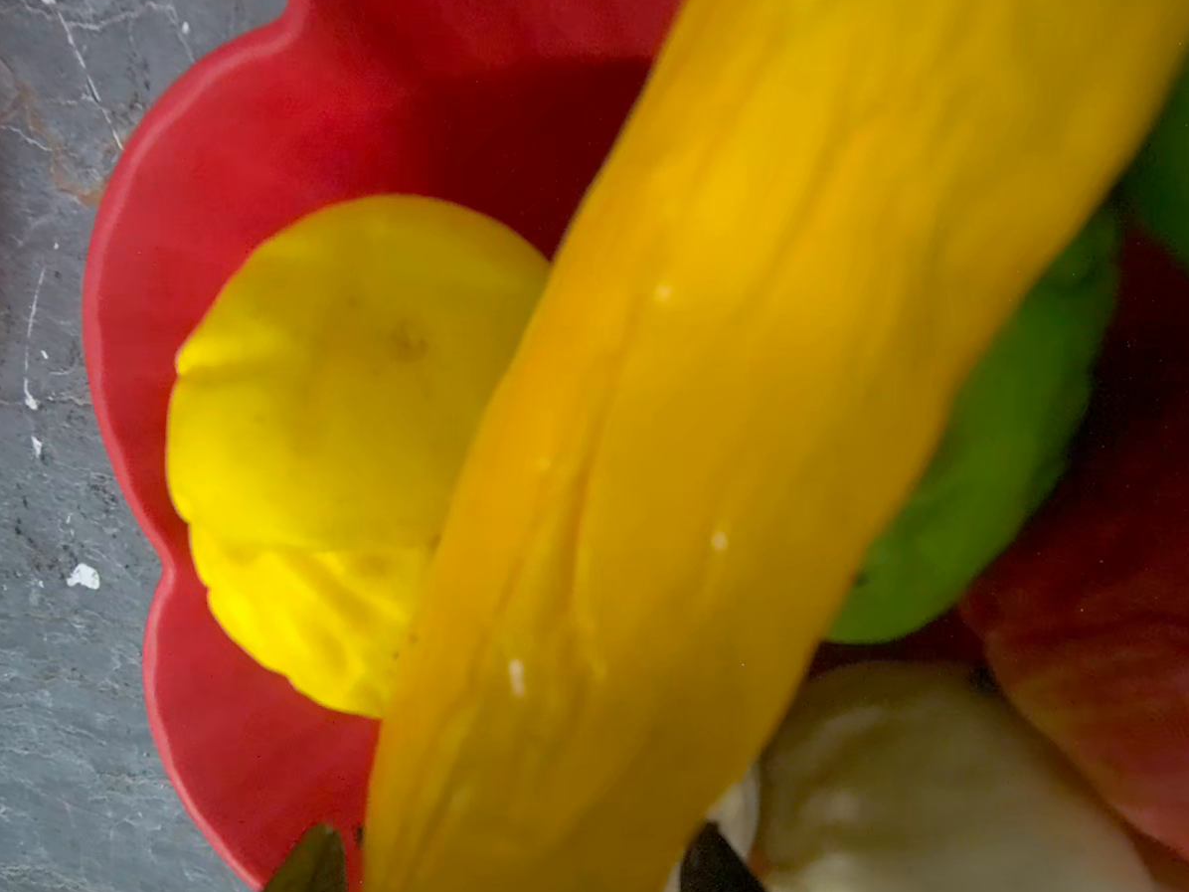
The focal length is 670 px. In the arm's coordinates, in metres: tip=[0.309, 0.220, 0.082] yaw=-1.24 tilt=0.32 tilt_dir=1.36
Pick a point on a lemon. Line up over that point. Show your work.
Lemon: pixel (325, 418)
Where the gripper would land: (591, 605)
Gap right in the picture ~ -0.021 m
Gap up in the picture ~ 0.059 m
Picture right, in the arm's axes = (cos(yaw), sin(yaw)) = (cos(-1.24), sin(-1.24)) = (0.325, -0.946)
Picture up, in the arm's axes = (-sin(yaw), cos(yaw)) = (0.946, 0.325)
Move = gap right * picture right + gap up * picture up = -0.021 * (0.325, -0.946) + 0.059 * (0.946, 0.325) = (0.049, 0.039) m
Goal = tip + move = (0.309, 0.220) + (0.049, 0.039) = (0.358, 0.259) m
Distance to move = sqrt(0.049**2 + 0.039**2) = 0.063 m
Lined up to begin with (within 0.02 m)? 0.063 >= 0.02, so no
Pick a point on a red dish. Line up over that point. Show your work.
Red dish: pixel (241, 149)
Where the gripper would land: (591, 605)
Gap right in the picture ~ -0.049 m
Gap up in the picture ~ 0.090 m
Picture right, in the arm's axes = (cos(yaw), sin(yaw)) = (cos(-1.24), sin(-1.24)) = (0.325, -0.946)
Picture up, in the arm's axes = (-sin(yaw), cos(yaw)) = (0.946, 0.325)
Move = gap right * picture right + gap up * picture up = -0.049 * (0.325, -0.946) + 0.090 * (0.946, 0.325) = (0.069, 0.076) m
Goal = tip + move = (0.309, 0.220) + (0.069, 0.076) = (0.378, 0.296) m
Distance to move = sqrt(0.069**2 + 0.076**2) = 0.103 m
Lined up to begin with (within 0.02 m)? 0.103 >= 0.02, so no
